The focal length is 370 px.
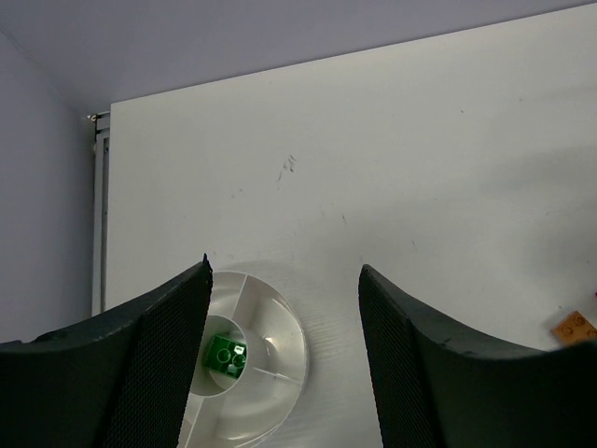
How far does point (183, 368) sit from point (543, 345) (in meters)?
0.39

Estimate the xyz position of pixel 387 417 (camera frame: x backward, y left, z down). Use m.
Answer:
(-0.100, -0.025, 0.053)

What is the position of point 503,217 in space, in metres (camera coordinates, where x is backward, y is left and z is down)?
(-0.426, -0.242, -0.010)

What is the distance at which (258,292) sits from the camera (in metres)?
0.36

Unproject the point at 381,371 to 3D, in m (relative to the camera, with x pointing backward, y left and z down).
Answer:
(-0.107, -0.025, 0.043)

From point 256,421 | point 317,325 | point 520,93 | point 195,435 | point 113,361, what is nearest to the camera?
point 113,361

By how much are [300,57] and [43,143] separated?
1.210 ft

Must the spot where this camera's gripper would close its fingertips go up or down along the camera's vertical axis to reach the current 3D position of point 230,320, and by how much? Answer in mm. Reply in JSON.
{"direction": "down", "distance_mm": 58}

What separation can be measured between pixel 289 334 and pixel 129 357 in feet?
1.02

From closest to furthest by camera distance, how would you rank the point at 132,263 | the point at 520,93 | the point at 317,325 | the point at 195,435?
the point at 195,435 → the point at 317,325 → the point at 132,263 → the point at 520,93

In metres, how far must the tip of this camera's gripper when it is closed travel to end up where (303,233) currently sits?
0.29

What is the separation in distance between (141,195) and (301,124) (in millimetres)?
236

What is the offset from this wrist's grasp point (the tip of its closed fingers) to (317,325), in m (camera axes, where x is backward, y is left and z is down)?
(-0.250, -0.028, 0.090)

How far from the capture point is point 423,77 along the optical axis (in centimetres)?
51.6

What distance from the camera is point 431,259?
0.41 m

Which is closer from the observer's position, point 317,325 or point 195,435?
point 195,435

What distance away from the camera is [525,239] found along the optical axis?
0.41 meters

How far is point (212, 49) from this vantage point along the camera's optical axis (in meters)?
0.50

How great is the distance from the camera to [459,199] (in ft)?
1.45

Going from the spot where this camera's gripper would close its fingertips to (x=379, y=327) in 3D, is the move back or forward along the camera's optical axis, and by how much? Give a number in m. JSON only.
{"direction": "back", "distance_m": 0.038}

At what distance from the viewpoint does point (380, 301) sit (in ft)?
0.36

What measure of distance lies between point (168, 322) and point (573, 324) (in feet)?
1.30

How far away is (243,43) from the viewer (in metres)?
0.50

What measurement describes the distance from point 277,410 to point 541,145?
0.45 metres

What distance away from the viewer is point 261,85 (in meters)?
0.54

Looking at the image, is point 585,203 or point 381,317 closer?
point 381,317
